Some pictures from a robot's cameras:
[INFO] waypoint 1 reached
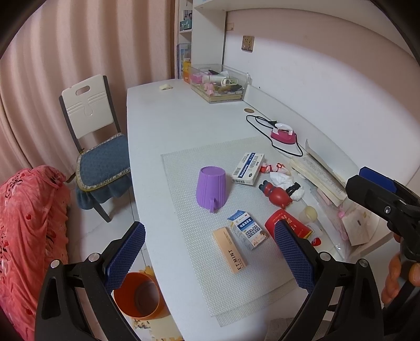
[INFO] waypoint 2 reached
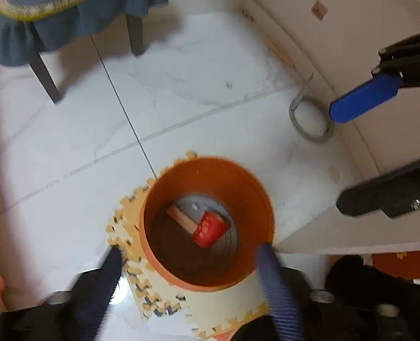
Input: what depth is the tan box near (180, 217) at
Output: roughly 589 mm
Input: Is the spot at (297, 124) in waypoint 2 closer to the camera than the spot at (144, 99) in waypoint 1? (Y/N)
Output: N
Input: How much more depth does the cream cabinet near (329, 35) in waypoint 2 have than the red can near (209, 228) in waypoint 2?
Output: roughly 179 mm
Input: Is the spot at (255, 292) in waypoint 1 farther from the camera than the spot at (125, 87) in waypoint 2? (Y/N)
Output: N
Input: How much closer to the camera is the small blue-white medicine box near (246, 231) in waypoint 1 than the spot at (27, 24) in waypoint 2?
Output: 98 mm
